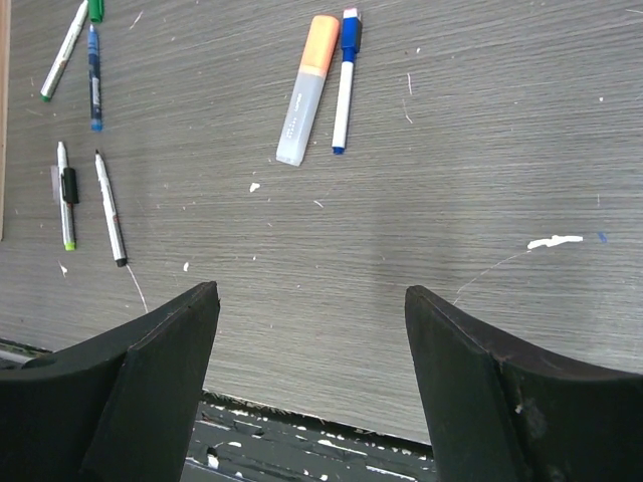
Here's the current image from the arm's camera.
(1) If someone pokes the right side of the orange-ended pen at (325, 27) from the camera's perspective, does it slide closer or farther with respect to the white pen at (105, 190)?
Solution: Closer
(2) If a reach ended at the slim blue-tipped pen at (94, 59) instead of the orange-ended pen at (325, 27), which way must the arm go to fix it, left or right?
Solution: Right
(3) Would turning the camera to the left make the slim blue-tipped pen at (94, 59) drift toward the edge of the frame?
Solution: No
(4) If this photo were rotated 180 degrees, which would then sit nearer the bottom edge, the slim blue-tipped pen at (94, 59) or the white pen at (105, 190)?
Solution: The slim blue-tipped pen
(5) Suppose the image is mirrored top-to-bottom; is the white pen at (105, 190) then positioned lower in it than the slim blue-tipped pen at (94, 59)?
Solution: No
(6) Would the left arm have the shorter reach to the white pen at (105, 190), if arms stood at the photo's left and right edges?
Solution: Yes
